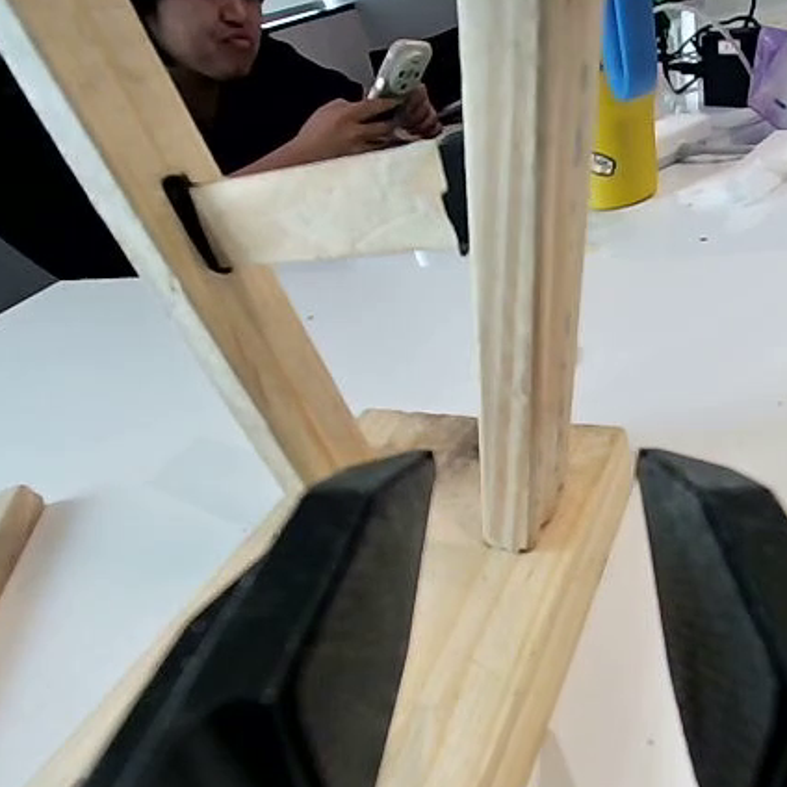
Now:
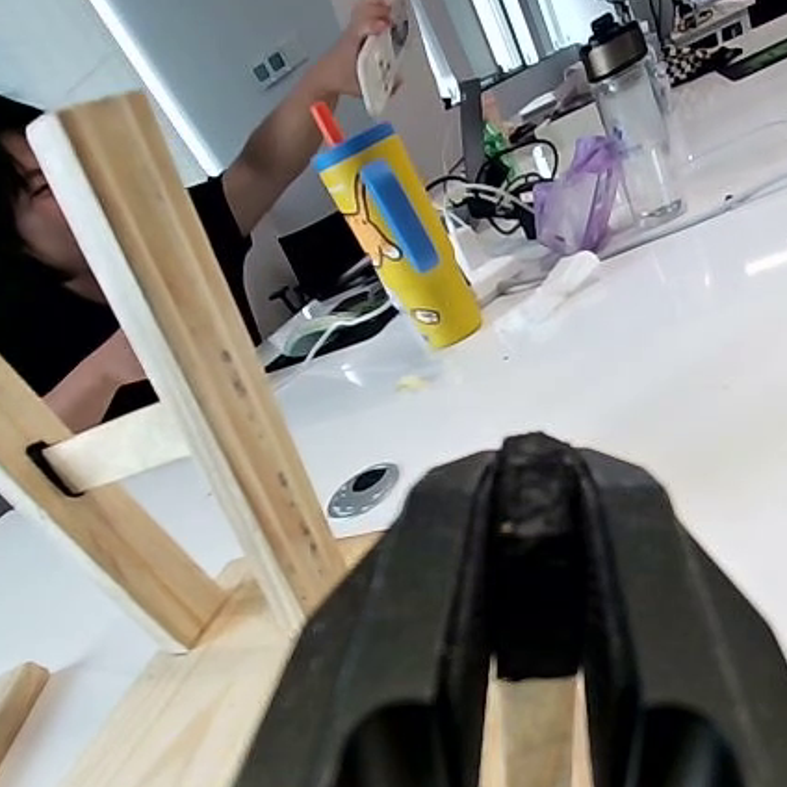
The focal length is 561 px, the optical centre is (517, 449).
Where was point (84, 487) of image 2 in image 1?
[238, 260]
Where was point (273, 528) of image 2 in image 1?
[536, 393]
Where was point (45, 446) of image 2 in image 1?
[191, 184]
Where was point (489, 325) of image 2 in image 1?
[667, 195]
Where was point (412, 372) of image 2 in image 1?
hidden
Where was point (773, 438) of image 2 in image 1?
out of view
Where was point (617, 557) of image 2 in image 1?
on the gripper
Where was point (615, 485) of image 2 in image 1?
on the gripper
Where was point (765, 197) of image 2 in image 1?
out of view
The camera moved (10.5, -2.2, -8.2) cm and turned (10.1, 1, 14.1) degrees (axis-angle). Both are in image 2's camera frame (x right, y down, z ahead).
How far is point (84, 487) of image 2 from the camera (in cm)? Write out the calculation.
In image 1: (238, 260)
Lens distortion: small
Corrected for the turn = (238, 260) rotated by (-10.1, -1, -14.1) degrees = (210, 435)
Disparity in x = 210 - 84 = 126 px
Pixels from centre = 210 - 517 = -307 px
Depth = (focal length * move right - pixels from centre * move ahead) / disparity = (561 * 10.5 - (-307) * (-8.2)) / 126 = (5890.5 - 2517.4) / 126 = 3373.1 / 126 = 26.8 cm
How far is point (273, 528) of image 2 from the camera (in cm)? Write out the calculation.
In image 1: (536, 393)
Lens distortion: small
Corrected for the turn = (536, 393) rotated by (-10.1, -1, -14.1) degrees = (524, 489)
Disparity in x = 524 - 273 = 251 px
Pixels from centre = 524 - 517 = 7 px
Depth = (focal length * move right - pixels from centre * move ahead) / disparity = (561 * 10.5 - 7 * (-8.2)) / 251 = (5890.5 - (-57.4)) / 251 = 5947.9 / 251 = 23.7 cm
